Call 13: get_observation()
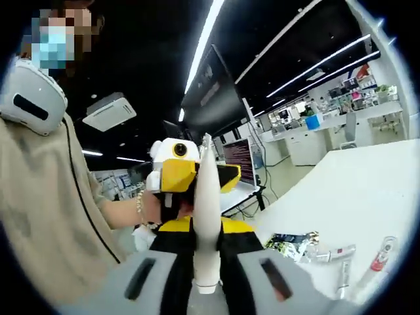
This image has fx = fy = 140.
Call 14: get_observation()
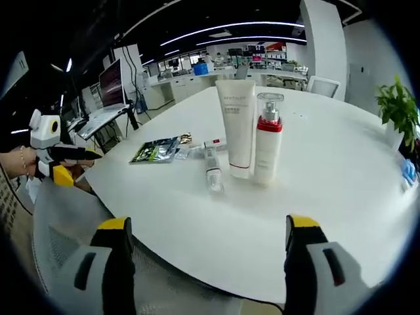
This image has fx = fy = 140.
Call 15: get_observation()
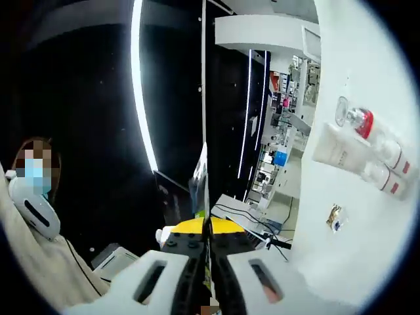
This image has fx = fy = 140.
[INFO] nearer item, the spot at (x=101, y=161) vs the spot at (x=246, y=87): the spot at (x=101, y=161)
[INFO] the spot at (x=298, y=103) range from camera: 2086 mm
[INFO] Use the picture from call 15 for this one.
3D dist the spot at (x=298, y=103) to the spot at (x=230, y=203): 3729 mm
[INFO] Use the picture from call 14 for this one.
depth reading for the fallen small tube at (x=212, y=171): 266 mm
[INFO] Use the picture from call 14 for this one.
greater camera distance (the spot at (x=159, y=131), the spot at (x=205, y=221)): the spot at (x=159, y=131)
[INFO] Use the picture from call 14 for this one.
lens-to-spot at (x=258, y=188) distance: 245 mm
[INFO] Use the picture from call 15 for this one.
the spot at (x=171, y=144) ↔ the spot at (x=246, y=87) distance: 3112 mm
